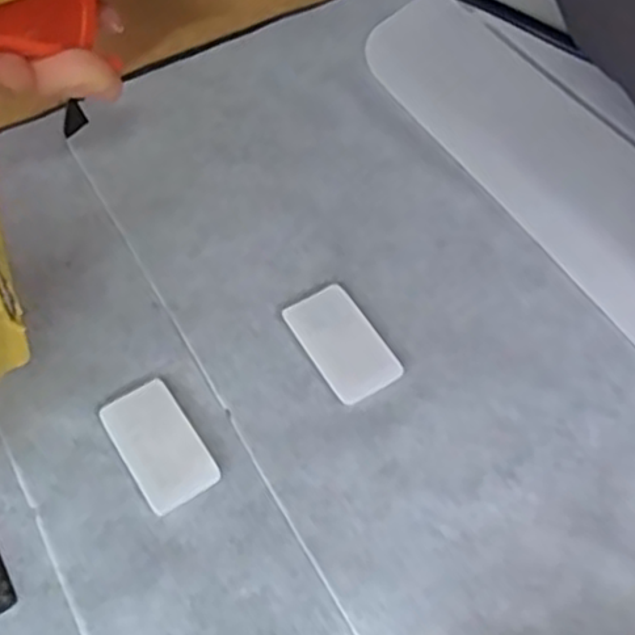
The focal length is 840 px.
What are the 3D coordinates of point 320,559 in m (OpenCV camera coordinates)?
(0.000, 0.056, 0.208)

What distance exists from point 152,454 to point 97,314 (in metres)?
0.048

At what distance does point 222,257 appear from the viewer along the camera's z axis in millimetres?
247

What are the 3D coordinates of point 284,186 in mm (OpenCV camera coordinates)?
(-11, -41, 261)

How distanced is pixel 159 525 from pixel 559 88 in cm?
19.5

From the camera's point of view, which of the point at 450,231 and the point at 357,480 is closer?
the point at 357,480

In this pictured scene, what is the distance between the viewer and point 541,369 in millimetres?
233

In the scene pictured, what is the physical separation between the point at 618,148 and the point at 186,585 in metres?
0.186

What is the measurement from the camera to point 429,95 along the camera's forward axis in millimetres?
288

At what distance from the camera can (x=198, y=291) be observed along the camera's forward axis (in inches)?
9.53

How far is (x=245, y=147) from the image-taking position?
26.8 cm

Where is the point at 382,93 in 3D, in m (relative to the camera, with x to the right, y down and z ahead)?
(0.022, -0.077, 0.285)

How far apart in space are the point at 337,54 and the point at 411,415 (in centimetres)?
13.7

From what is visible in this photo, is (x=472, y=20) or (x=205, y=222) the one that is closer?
(x=205, y=222)

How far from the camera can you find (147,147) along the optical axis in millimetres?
267

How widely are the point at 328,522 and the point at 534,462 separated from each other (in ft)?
0.173

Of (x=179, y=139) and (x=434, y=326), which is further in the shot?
(x=179, y=139)

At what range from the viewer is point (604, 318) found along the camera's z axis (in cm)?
24.2

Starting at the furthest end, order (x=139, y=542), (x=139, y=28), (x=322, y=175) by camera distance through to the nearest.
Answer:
1. (x=139, y=28)
2. (x=322, y=175)
3. (x=139, y=542)

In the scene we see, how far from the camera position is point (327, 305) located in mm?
236

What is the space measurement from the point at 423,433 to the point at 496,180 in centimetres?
9.0

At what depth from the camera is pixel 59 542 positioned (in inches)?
8.08

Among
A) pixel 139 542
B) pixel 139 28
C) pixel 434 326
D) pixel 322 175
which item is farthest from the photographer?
pixel 139 28
